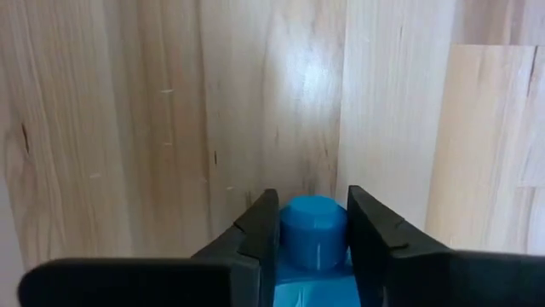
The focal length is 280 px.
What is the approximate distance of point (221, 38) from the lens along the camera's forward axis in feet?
0.319

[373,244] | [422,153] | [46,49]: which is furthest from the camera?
[422,153]

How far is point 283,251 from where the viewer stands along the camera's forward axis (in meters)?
0.093

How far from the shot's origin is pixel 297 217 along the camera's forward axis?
3.56 inches

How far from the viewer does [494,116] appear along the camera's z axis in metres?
0.113

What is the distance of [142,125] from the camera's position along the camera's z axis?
101 mm

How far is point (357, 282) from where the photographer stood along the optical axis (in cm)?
8.3

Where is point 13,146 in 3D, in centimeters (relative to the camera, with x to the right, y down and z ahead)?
(-9.5, -0.3, 9.9)

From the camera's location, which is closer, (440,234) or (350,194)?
(350,194)

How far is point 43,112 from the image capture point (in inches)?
3.82

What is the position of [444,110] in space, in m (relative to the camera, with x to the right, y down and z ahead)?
(0.067, -0.018, 0.111)

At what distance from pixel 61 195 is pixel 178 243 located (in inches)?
1.86

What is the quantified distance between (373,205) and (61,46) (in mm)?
116

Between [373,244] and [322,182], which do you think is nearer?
[373,244]

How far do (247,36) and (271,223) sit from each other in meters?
0.065

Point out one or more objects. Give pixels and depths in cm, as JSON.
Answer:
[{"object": "small blue block", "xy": [312, 230], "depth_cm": 8.7}]

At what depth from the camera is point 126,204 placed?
0.107m

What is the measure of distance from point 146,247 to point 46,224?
0.125 ft
